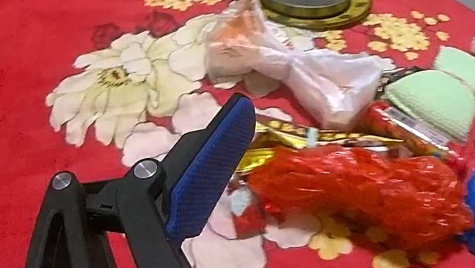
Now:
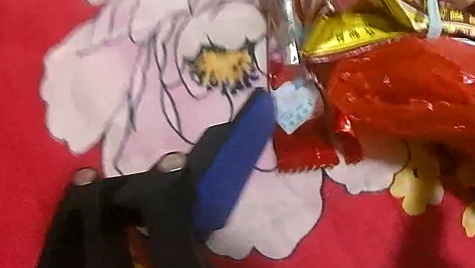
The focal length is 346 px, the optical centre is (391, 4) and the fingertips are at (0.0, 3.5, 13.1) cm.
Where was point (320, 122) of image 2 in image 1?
[256, 207]
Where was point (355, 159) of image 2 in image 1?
[280, 227]
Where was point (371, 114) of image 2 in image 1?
[274, 195]
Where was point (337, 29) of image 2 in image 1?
[252, 157]
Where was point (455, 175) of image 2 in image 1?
[364, 235]
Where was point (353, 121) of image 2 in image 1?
[269, 204]
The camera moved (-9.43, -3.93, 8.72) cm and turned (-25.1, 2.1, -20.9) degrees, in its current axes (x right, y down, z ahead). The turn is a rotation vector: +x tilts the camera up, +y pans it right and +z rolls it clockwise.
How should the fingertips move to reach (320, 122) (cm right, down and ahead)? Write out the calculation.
In image 1: (256, 207)
Lens distortion: too large to triangulate
Depth ≈ 12.4 cm
Right of the camera ≈ -2.7 cm
Down from the camera ≈ 4.5 cm
From the fingertips = (right, down, depth) − fingertips = (-2.7, 4.5, 12.4) − (0.0, 3.5, 13.1) = (-2.7, 1.0, -0.7) cm
Would closing now pinch that exact spot? maybe
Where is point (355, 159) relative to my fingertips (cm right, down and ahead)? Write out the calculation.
In image 1: (280, 227)
Lens distortion: too large to triangulate
Depth ≈ 12.7 cm
Right of the camera ≈ -1.4 cm
Down from the camera ≈ 6.2 cm
From the fingertips = (right, down, depth) − fingertips = (-1.4, 6.2, 12.7) − (0.0, 3.5, 13.1) = (-1.4, 2.7, -0.4) cm
Would closing now pinch that exact spot? no
